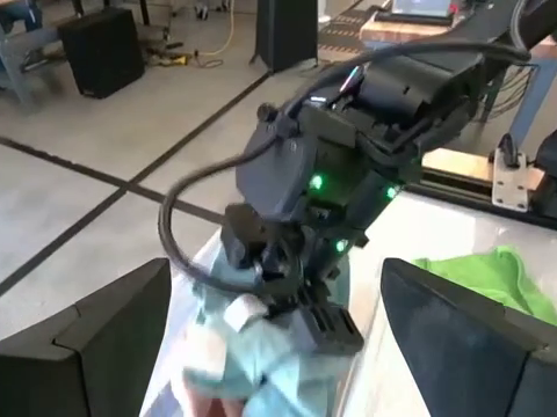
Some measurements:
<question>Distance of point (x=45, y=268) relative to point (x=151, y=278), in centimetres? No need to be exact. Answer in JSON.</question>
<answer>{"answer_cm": 194}</answer>
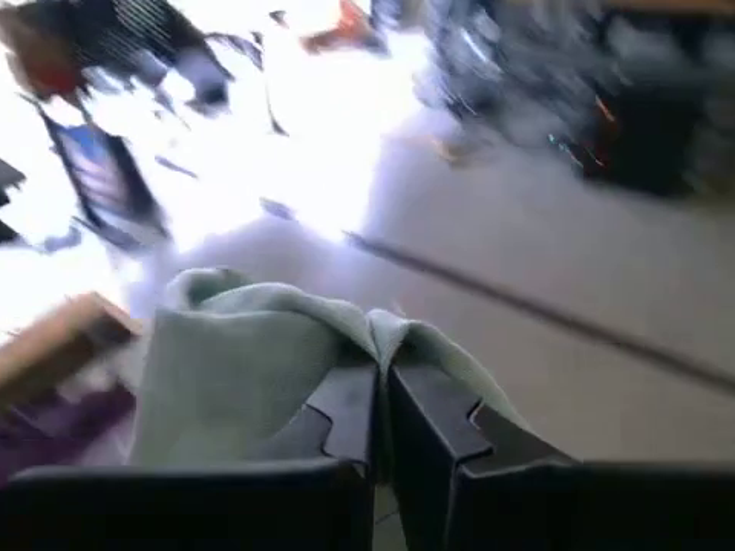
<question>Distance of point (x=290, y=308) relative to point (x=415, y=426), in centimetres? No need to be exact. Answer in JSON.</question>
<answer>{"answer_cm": 4}</answer>
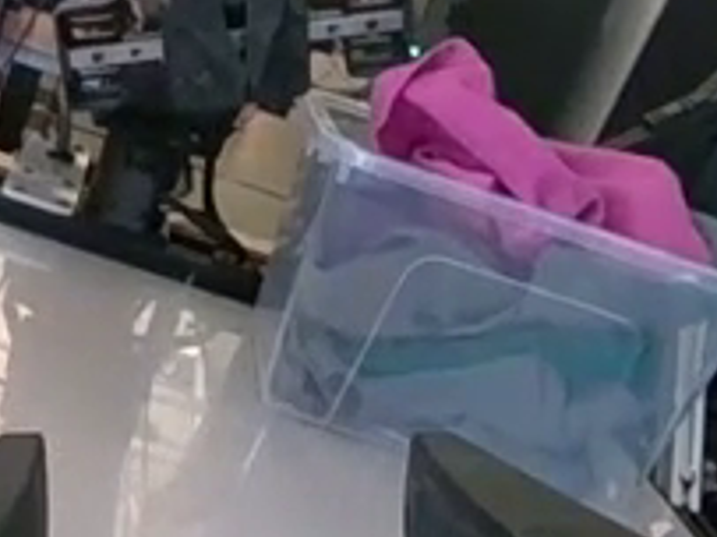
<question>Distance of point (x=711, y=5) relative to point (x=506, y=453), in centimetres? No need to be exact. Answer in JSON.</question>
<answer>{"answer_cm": 371}</answer>
